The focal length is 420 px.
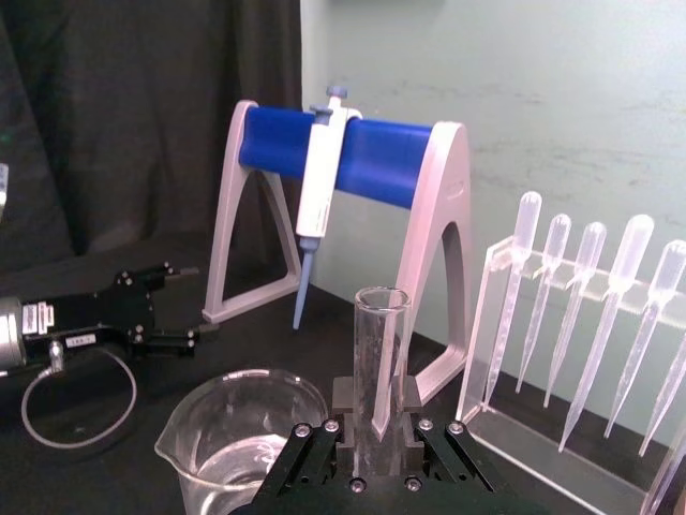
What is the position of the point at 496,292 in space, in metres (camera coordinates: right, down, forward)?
(0.123, 0.027, 0.337)

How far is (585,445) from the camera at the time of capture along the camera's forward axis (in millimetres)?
391

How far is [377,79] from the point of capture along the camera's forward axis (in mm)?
809

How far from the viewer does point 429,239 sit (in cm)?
34.0

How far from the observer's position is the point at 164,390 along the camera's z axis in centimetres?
44.2

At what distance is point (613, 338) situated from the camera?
680 millimetres

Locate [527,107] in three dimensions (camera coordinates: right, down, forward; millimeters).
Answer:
(288, -234, 652)

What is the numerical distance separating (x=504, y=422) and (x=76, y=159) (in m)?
0.73

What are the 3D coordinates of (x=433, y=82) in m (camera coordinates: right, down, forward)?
(0.160, -0.309, 0.738)

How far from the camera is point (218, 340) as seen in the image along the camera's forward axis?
0.53 metres

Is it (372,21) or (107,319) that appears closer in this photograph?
(107,319)

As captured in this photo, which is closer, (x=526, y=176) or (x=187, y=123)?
(x=526, y=176)

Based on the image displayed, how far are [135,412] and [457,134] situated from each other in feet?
1.28

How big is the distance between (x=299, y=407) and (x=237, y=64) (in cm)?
72.2

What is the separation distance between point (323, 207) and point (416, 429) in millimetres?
279

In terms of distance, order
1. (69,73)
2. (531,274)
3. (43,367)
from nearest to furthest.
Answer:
1. (531,274)
2. (43,367)
3. (69,73)

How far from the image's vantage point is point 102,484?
341 millimetres

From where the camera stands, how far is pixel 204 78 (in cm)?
77.9

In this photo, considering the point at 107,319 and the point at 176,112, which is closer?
the point at 107,319

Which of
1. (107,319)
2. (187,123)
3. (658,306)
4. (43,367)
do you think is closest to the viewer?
(658,306)

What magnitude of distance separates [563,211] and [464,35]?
0.33 m

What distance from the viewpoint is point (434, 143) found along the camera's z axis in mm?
330

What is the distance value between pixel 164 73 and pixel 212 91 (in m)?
0.09
